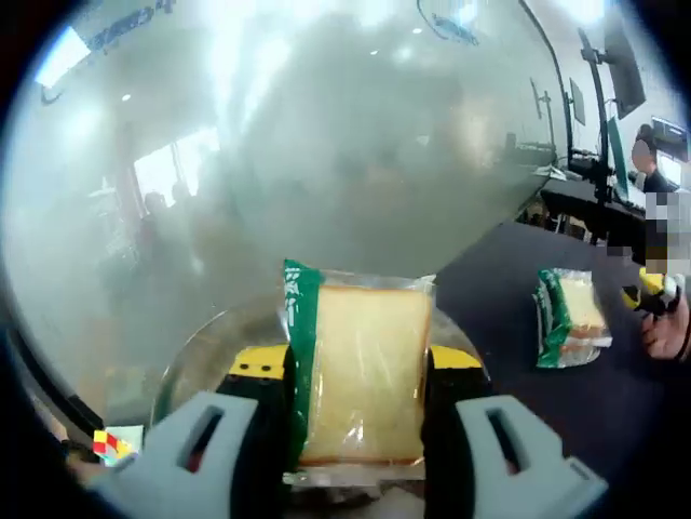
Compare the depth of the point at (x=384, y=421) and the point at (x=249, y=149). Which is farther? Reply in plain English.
Of the point at (x=384, y=421) and the point at (x=249, y=149), the one with the larger depth is the point at (x=249, y=149).

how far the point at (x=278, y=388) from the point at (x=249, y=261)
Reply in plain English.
Going straight from the point at (x=278, y=388) to the point at (x=249, y=261) covers 8.0 in.

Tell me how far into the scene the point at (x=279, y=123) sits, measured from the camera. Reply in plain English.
The scene depth at the point at (x=279, y=123) is 8.4 in.

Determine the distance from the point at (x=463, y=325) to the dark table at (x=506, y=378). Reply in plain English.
The segment joining the point at (x=463, y=325) and the dark table at (x=506, y=378) has a length of 4.6 in.

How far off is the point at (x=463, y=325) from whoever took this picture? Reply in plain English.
The point at (x=463, y=325) sits 12.2 in from the camera.

